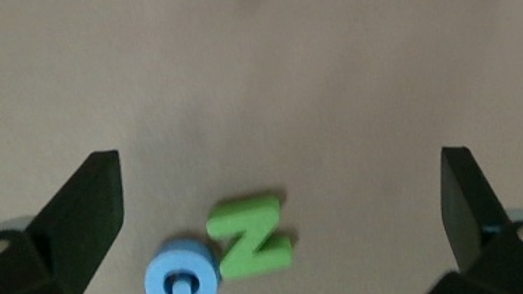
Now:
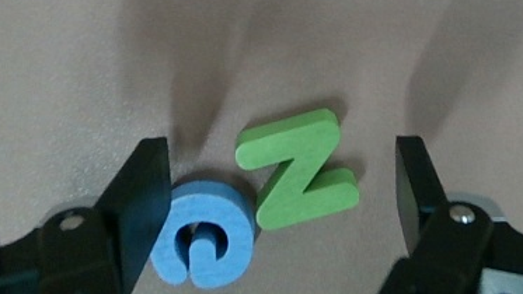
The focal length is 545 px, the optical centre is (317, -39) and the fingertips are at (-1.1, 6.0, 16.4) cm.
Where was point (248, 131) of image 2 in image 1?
[216, 207]
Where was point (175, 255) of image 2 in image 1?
[163, 291]
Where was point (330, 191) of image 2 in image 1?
[271, 253]
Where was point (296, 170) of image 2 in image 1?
[248, 238]
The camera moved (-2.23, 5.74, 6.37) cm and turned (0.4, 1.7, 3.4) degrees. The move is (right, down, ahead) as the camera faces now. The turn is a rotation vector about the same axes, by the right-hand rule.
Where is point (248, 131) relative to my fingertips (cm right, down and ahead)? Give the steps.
Same point in image 1: (216, 207)
Lens distortion: small
Without the rotation = (216, 207) rotated by (-0.4, -1.7, -3.4) degrees = (214, 219)
Parallax in y = 219 − 131 = 88 px
Pixels from centre = 219 − (-39) = 258 px
Depth = (focal length × move down − pixels from centre × move ahead) ÷ parallax = (545 × 5.74 − 258 × 6.37) ÷ 88 = (3128.3 − 1643.46) ÷ 88 = 1484.84 ÷ 88 = 16.9 cm
Right of the camera = (x − centre x) × depth ÷ focal length = (248 − 317) × 16.9 ÷ 545 = -2.1 cm
Down from the camera = (y − centre y) × depth ÷ focal length = (131 − (-39)) × 16.9 ÷ 545 = 5.3 cm
Offset = (right, down, depth) − fingertips = (-2.1, 5.3, 16.9) − (-1.1, 6.0, 16.4) = (-1.0, -0.7, 0.5) cm
If I closed now, would that point be between the fingertips? maybe
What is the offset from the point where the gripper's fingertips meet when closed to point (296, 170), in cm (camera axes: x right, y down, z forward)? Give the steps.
Same point in image 1: (248, 238)
Lens distortion: small
Without the rotation = (248, 238) rotated by (-0.4, -1.7, -3.4) degrees = (248, 248)
Parallax in y = 248 − 170 = 78 px
Pixels from centre = 248 − (-39) = 287 px
Depth = (focal length × move down − pixels from centre × move ahead) ÷ parallax = (545 × 5.74 − 287 × 6.37) ÷ 78 = (3128.3 − 1828.19) ÷ 78 = 1300.11 ÷ 78 = 16.7 cm
Right of the camera = (x − centre x) × depth ÷ focal length = (296 − 317) × 16.7 ÷ 545 = -0.6 cm
Down from the camera = (y − centre y) × depth ÷ focal length = (170 − (-39)) × 16.7 ÷ 545 = 6.4 cm
Offset = (right, down, depth) − fingertips = (-0.6, 6.4, 16.7) − (-1.1, 6.0, 16.4) = (0.5, 0.4, 0.3) cm
If I closed now, would that point be between the fingertips? yes
